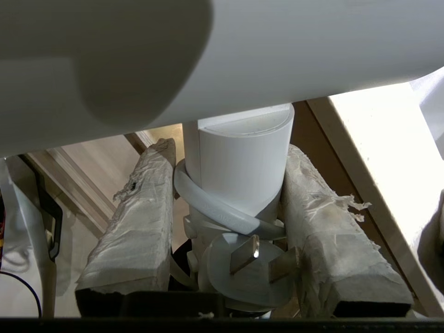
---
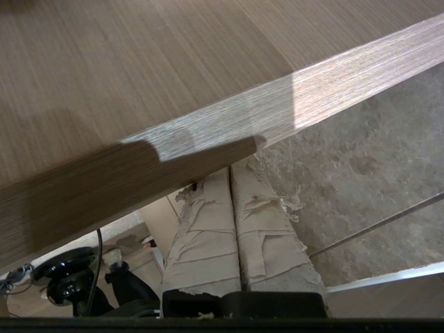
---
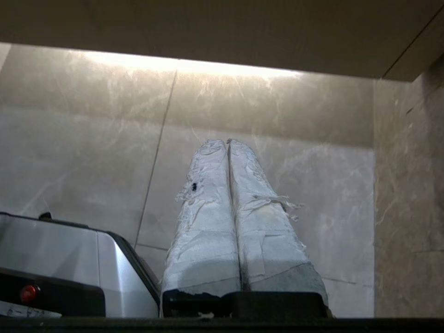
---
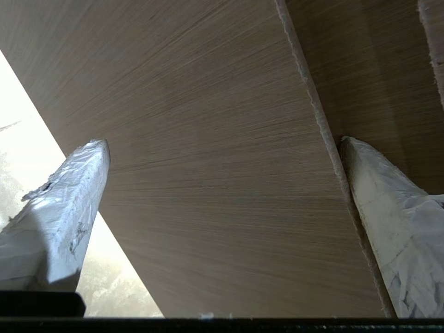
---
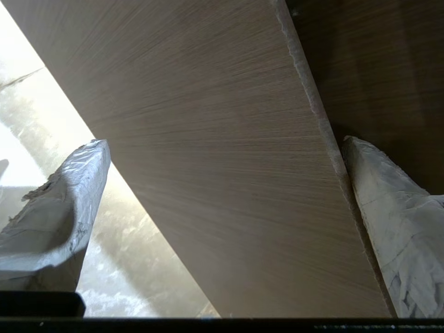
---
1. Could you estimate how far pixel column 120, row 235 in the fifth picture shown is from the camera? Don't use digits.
Fifty-one centimetres.
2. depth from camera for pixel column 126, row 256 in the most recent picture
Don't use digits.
Fifty-two centimetres.
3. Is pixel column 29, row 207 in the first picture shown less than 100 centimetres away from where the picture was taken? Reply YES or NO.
YES.
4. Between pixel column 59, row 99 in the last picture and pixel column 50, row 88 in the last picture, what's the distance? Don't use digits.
Two centimetres.
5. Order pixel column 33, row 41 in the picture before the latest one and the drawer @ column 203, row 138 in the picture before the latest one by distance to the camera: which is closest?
The drawer @ column 203, row 138 in the picture before the latest one.
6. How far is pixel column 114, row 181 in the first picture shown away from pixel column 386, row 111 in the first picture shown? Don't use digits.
Sixty-four centimetres.
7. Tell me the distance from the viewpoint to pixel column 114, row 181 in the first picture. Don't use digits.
Seventy-nine centimetres.
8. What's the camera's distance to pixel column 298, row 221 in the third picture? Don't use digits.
Seventy-five centimetres.
